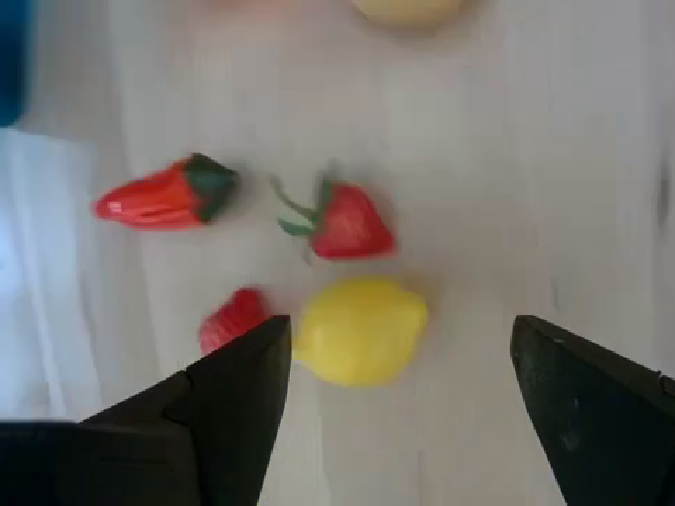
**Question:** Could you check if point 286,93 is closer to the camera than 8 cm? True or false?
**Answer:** false

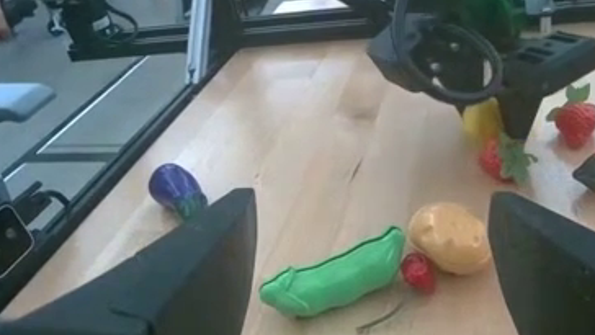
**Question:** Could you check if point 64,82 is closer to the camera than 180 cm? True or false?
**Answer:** false

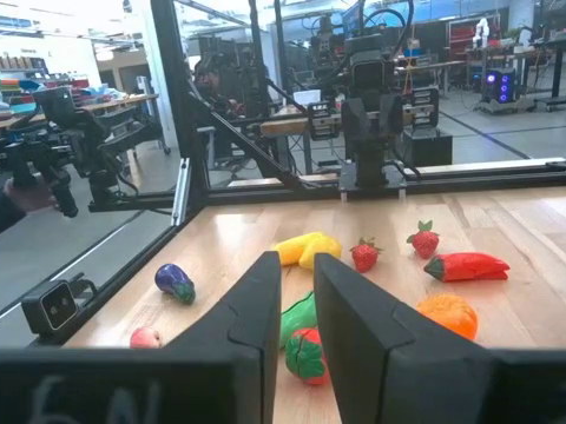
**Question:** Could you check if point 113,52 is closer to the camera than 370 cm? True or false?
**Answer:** false

